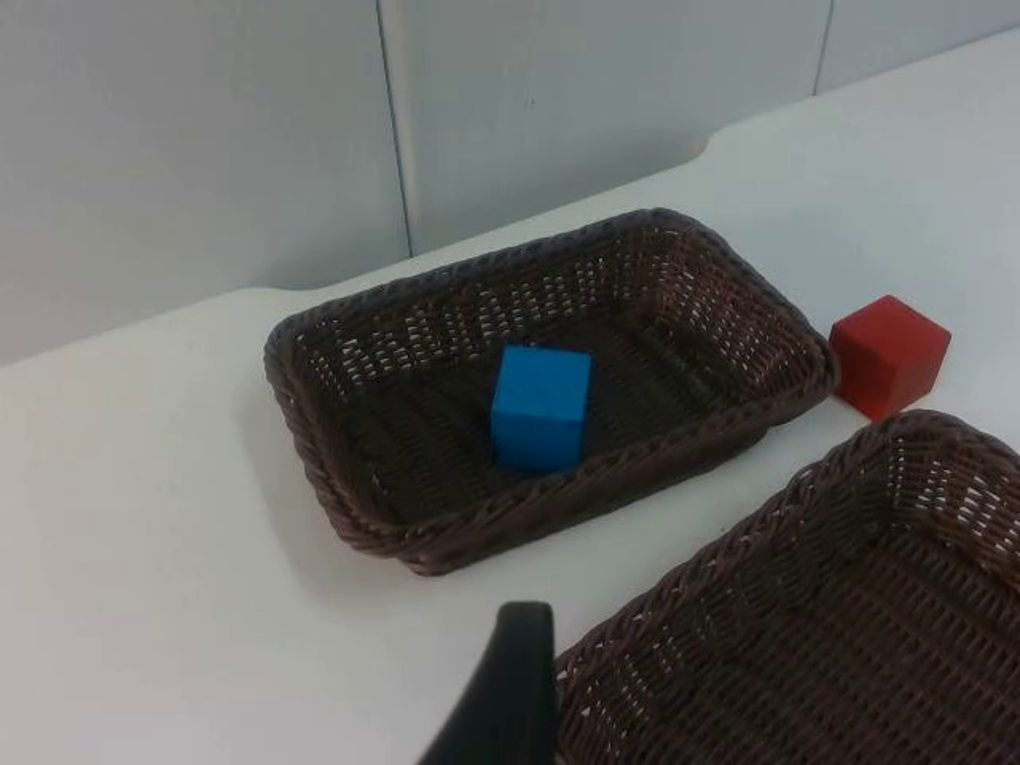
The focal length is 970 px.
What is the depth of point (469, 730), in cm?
8.5
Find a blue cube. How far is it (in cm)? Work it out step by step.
Location: (542, 410)
Edge pixels: (491, 405), (586, 415)
Size in the image = √((586 − 491)² + (415 − 405)²) = 96 px
Real size ≈ 5.1 cm
Distance = focal length × real size / size in the image = 970 × 5.1 / 96 = 51.5 cm
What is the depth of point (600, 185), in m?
0.819
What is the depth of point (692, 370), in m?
0.614
